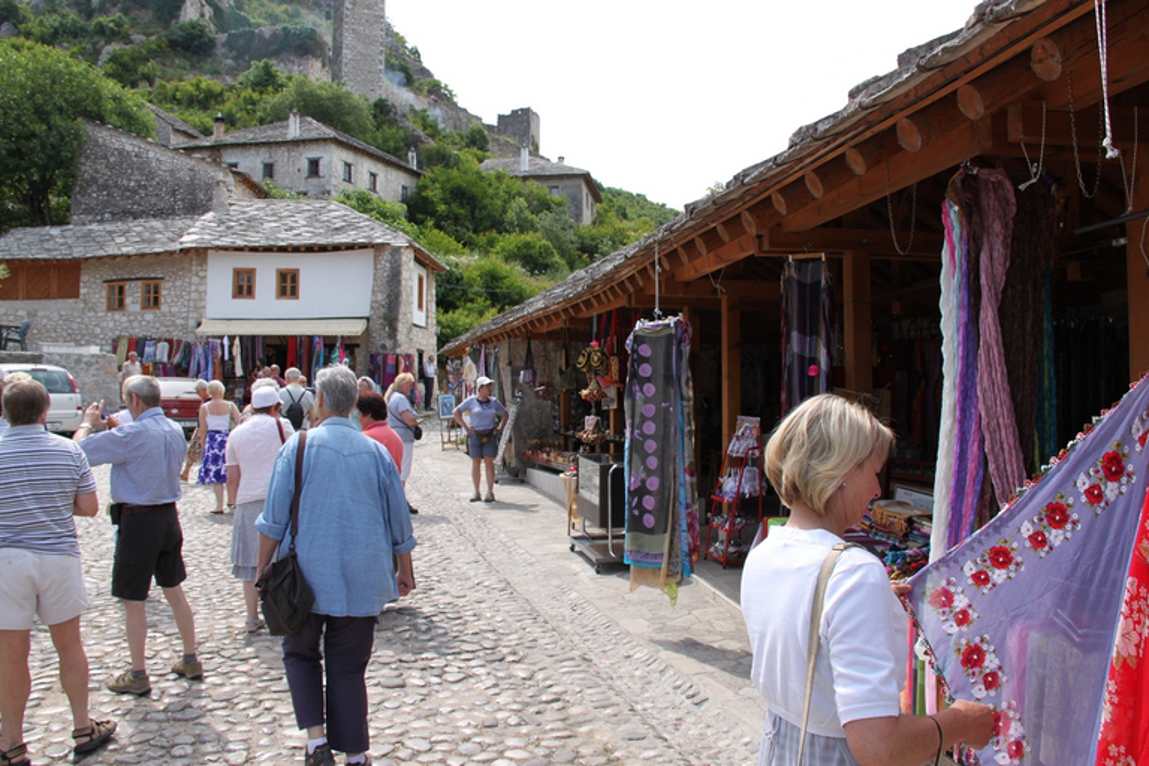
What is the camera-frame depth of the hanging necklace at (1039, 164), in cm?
305.5
